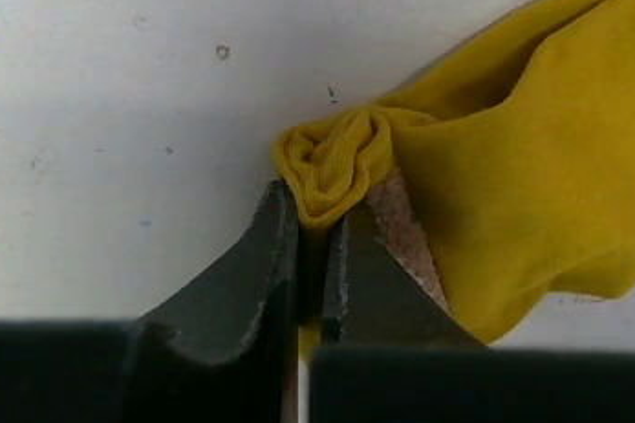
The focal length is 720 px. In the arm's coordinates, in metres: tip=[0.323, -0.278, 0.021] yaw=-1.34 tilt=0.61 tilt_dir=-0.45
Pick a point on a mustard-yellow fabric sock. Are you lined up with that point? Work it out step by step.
Mustard-yellow fabric sock: at (573, 138)
Going straight down, the gripper lands at: (307, 176)
Error right in the image ≈ 0.062 m
Error up in the image ≈ 0.003 m
Image right, in the arm's axes = (cos(yaw), sin(yaw)) = (cos(-1.34), sin(-1.34)) = (0.229, -0.973)
Image up, in the arm's axes = (-sin(yaw), cos(yaw)) = (0.973, 0.229)
Move = error right * image right + error up * image up = 0.062 * (0.229, -0.973) + 0.003 * (0.973, 0.229) = (0.017, -0.060) m
Goal = tip + move = (0.323, -0.278) + (0.017, -0.060) = (0.340, -0.338) m
Distance to move = sqrt(0.017^2 + (-0.060)^2) = 0.062 m
Lined up (within 0.02 m)? 0.062 >= 0.02, so no
